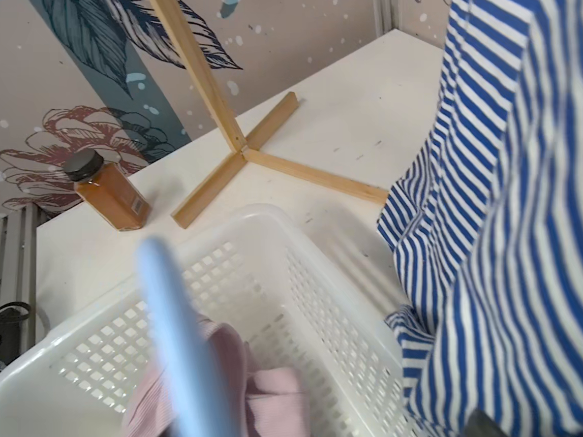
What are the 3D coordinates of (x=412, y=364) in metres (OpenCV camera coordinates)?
(0.067, 0.075, 0.179)

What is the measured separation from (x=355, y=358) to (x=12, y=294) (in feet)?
1.588

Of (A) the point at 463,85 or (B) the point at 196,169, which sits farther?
(B) the point at 196,169

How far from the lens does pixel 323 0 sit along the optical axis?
64.6 cm

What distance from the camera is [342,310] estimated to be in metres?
0.237

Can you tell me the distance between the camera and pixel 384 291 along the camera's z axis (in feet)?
1.107

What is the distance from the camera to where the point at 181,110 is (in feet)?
2.119

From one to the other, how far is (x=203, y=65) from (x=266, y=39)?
9.73 inches

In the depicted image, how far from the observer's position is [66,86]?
558mm

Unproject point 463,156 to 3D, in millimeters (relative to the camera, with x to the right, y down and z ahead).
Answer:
(110, -37, 209)

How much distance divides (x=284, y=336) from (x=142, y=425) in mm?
136

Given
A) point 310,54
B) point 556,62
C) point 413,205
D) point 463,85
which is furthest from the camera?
point 310,54

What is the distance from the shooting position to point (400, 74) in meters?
0.564

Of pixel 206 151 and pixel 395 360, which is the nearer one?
pixel 395 360

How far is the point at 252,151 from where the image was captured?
512mm

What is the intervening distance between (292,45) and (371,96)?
21.2cm

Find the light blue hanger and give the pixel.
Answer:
[187, 353]

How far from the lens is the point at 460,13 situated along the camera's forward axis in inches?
8.06
